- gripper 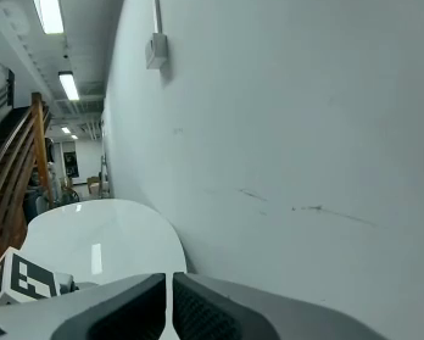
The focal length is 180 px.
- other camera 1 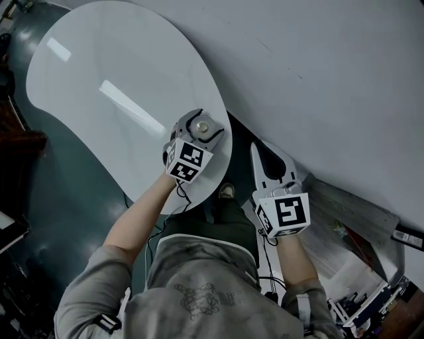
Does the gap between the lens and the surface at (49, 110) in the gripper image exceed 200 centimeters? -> yes
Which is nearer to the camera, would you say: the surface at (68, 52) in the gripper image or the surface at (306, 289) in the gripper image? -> the surface at (306, 289) in the gripper image
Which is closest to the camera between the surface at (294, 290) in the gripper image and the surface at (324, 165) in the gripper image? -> the surface at (324, 165) in the gripper image
